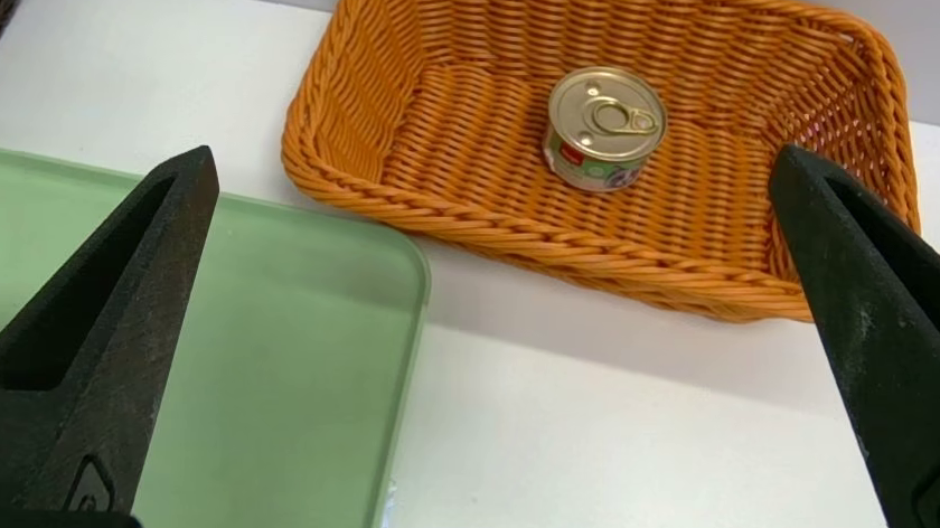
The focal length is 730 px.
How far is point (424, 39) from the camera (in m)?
0.460
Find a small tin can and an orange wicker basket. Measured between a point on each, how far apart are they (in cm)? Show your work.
Small tin can: pixel (608, 110), depth ≈ 41.3 cm
Orange wicker basket: pixel (479, 12), depth ≈ 45.0 cm
Difference in the image plane ≈ 9.6 cm
Depth difference = 45.0 - 41.3 = 3.7 cm
Total distance = sqrt(difference in the image plane^2 + depth difference^2) = sqrt(9.6^2 + 3.7^2) = 10.3 cm
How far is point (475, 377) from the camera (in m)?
0.371
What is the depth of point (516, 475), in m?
0.346
